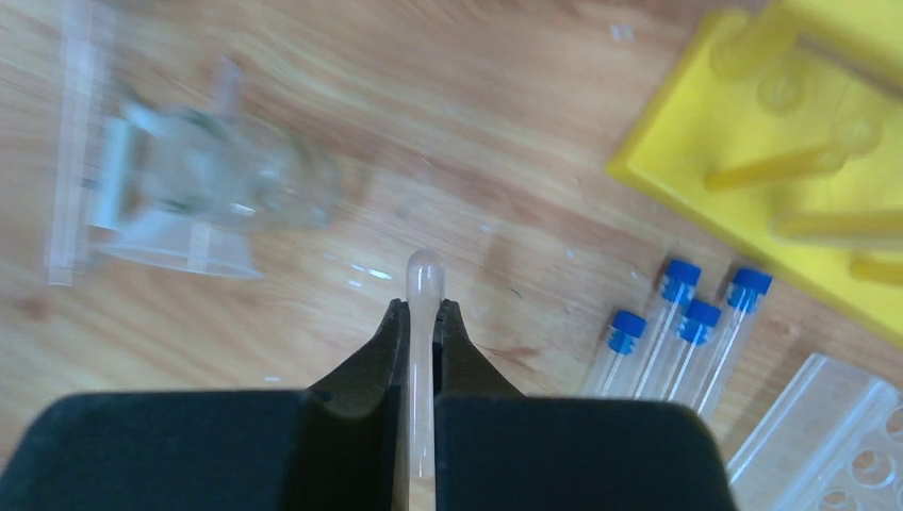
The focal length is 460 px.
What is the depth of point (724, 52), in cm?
16.9
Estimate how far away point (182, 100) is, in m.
0.228
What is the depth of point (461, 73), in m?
0.207
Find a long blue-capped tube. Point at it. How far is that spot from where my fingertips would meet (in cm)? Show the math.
Where the fingertips would meet: pixel (429, 313), depth ≈ 14.9 cm
Long blue-capped tube: pixel (628, 325), depth ≈ 19.5 cm
Forward = object depth − fingertip depth = 19.5 − 14.9 = 4.6 cm
Right of the fingertips ≈ 8.3 cm
Down from the fingertips ≈ 1.1 cm
Total distance = √(forward² + right² + down²) = √(4.6² + 8.3² + 1.1²) = 9.6 cm
